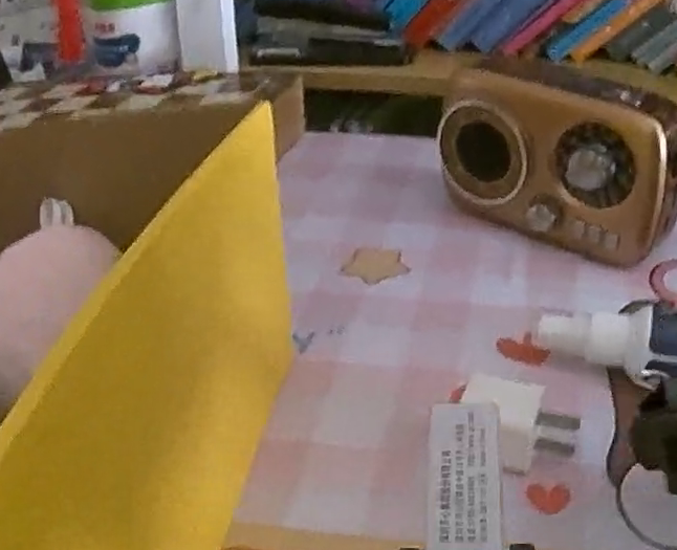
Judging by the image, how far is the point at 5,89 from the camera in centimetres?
61.6

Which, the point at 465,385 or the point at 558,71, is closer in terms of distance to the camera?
the point at 465,385

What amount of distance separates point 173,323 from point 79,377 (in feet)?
0.17

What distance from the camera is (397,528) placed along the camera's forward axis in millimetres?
260

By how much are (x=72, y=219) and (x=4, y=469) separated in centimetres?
20.4

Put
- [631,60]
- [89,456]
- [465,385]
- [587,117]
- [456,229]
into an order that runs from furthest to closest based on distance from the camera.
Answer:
[631,60]
[456,229]
[587,117]
[465,385]
[89,456]

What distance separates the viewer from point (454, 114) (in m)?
0.42

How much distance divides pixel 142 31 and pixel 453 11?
270 mm

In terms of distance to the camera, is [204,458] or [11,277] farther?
[11,277]

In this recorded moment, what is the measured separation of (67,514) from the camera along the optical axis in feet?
0.52

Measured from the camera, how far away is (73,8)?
23.98 inches

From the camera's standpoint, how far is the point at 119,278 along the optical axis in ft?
0.61

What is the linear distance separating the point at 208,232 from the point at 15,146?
13.6 cm

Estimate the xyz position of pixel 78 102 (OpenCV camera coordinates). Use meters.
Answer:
(-0.196, -0.131, 0.555)

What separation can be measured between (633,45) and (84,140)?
1.481 feet

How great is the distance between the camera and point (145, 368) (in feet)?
0.66

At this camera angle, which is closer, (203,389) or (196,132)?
(203,389)

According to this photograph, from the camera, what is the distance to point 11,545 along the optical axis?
136 millimetres

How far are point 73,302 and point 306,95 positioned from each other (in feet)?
1.27

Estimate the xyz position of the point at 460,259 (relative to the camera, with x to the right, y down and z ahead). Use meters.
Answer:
(0.064, -0.009, 0.413)

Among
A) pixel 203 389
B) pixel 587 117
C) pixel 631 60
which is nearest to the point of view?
pixel 203 389

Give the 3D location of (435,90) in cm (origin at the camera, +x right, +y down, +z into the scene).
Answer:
(6.9, -13.9, 57.3)

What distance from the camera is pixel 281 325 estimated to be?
0.32 meters
